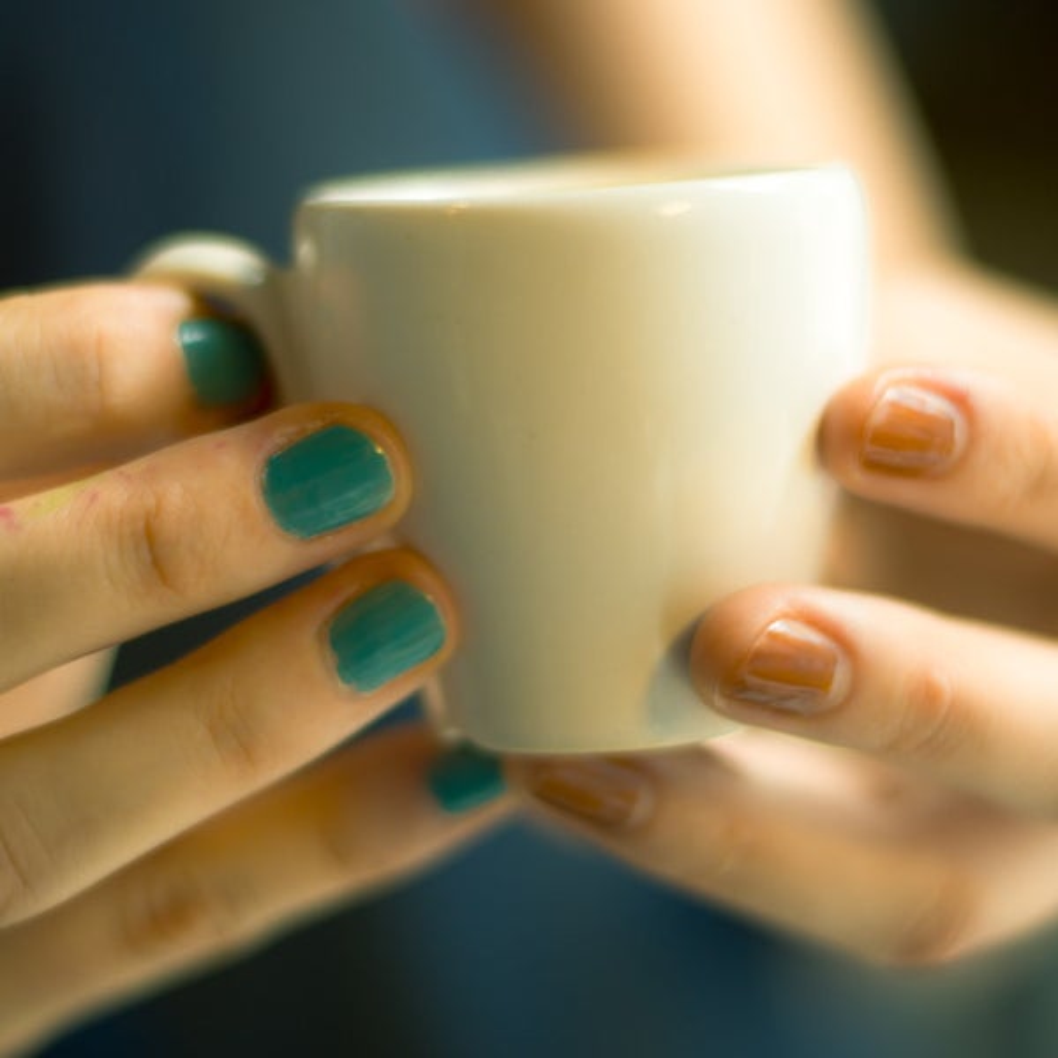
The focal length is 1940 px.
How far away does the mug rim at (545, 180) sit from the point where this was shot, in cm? 25.4
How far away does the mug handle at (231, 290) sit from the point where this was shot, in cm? 20.6
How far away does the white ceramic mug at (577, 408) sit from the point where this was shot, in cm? 18.6
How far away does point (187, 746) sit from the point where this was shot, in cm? 20.2
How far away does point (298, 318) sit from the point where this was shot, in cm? 20.2
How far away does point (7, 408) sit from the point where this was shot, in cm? 19.4
